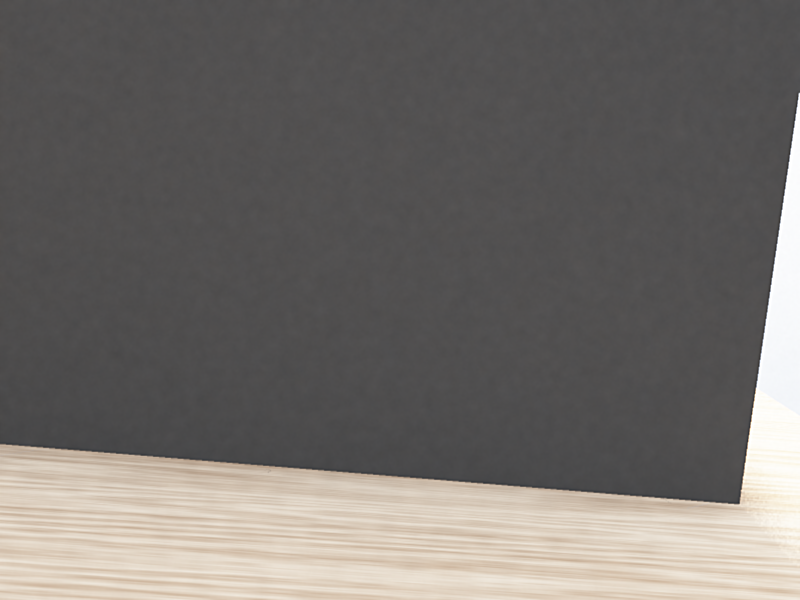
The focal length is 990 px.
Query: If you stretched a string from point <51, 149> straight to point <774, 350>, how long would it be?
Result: 256.2 centimeters
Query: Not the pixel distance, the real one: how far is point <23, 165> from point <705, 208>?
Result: 19.1 centimeters
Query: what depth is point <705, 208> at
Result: 27.6 centimeters
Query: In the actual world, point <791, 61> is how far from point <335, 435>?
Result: 16.5 centimeters
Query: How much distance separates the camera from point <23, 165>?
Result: 27.4 centimeters
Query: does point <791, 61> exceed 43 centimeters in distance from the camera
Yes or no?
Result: No
